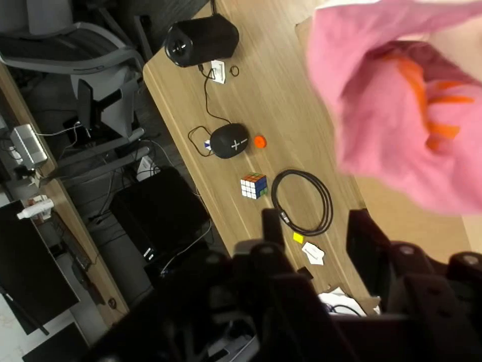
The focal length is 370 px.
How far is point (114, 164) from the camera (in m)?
3.106
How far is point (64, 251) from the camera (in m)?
2.862
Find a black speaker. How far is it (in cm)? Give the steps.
Position in the image: (202, 39)
Opposite edges: (164, 48), (238, 33)
Span in the image = √((238 − 164)² + (48 − 33)²) = 76 px
True span ≈ 20.1 cm
Depth = focal length × true span ÷ span in the image = 370 × 20.1 ÷ 76 = 97.9 cm
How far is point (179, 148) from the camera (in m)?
1.394
